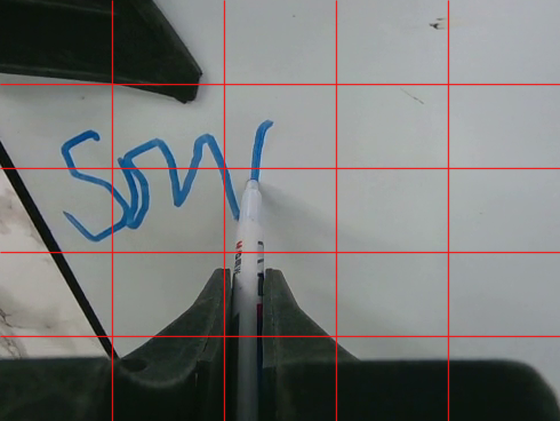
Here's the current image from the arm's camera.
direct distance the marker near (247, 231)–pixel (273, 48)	6.5 centimetres
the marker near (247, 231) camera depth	15.5 centimetres
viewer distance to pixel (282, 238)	19.6 centimetres
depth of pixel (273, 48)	15.8 centimetres
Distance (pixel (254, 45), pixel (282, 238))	8.0 centimetres
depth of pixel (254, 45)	15.8 centimetres
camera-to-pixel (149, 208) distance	19.6 centimetres
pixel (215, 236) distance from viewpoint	20.0 centimetres
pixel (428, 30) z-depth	15.0 centimetres
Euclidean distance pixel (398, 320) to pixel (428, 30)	12.9 centimetres
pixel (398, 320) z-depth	21.4 centimetres
